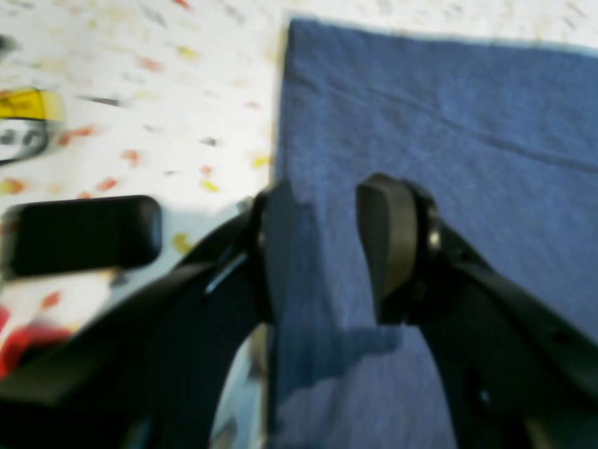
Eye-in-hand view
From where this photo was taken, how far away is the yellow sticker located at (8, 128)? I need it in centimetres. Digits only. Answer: 19.1
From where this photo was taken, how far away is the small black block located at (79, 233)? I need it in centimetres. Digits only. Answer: 17.5
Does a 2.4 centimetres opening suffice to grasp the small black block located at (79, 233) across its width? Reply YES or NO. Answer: NO
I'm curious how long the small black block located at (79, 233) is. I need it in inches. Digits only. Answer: 3.1
